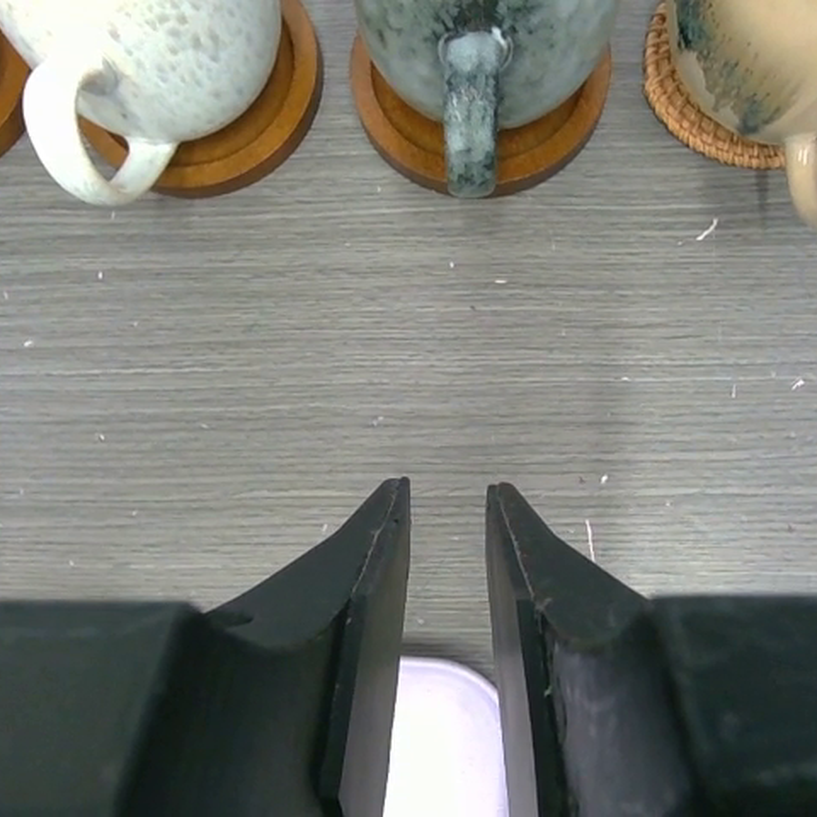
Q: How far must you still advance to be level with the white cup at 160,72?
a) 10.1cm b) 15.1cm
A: b
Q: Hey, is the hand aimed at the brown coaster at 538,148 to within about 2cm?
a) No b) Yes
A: a
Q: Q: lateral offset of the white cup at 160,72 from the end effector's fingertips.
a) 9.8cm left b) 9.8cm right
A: a
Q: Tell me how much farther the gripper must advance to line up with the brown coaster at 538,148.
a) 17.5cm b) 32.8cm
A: a
